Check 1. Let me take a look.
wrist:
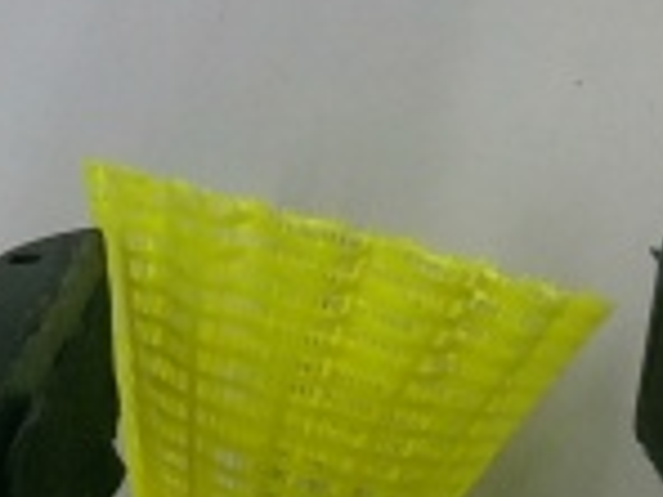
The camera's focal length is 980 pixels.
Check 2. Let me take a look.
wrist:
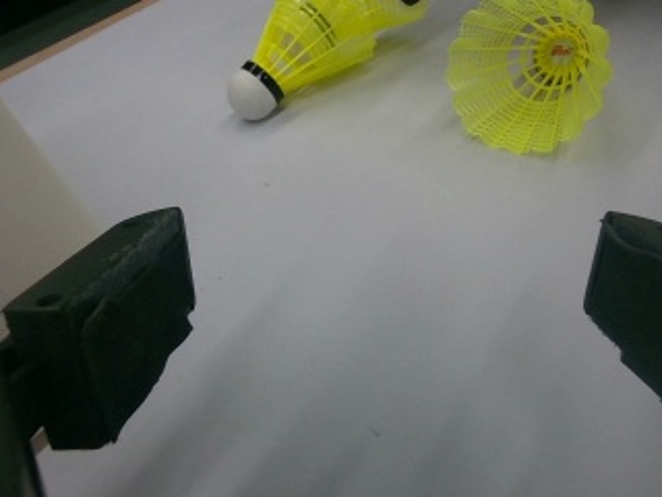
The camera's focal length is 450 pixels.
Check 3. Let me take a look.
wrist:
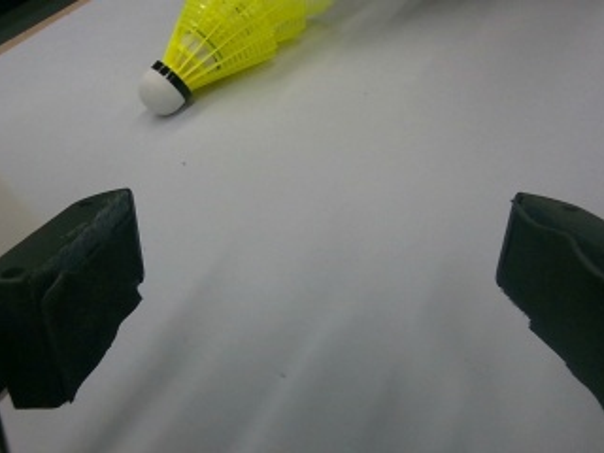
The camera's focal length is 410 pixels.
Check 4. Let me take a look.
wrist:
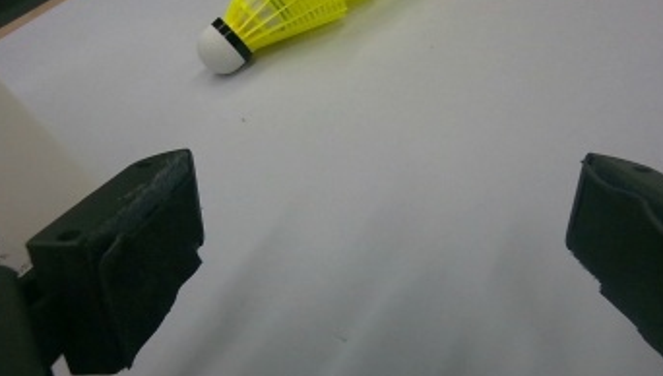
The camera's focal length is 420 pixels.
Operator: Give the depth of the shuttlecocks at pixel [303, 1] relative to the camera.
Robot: 24.8 centimeters
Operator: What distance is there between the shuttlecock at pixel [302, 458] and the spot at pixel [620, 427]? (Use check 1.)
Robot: 6.0 centimeters
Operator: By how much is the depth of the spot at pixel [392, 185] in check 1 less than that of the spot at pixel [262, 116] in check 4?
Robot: 6.6 centimeters
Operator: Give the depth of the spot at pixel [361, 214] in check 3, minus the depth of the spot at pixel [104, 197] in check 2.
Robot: -6.0 centimeters
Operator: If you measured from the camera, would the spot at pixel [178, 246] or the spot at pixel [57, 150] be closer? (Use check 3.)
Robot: the spot at pixel [178, 246]
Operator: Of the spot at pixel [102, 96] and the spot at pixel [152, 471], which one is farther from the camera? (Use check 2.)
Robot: the spot at pixel [102, 96]
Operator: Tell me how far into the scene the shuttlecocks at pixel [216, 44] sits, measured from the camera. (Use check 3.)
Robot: 24.0 centimeters
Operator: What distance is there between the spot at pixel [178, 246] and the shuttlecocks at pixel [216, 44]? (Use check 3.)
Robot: 13.1 centimeters
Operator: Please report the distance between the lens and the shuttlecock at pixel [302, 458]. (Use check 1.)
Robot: 9.8 centimeters
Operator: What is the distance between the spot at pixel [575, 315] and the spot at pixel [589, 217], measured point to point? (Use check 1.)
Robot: 5.1 centimeters
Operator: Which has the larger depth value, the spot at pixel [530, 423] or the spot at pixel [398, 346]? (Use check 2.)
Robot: the spot at pixel [398, 346]
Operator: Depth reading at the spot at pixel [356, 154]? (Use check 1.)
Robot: 15.7 centimeters
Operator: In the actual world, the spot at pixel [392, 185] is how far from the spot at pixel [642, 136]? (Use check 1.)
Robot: 3.8 centimeters
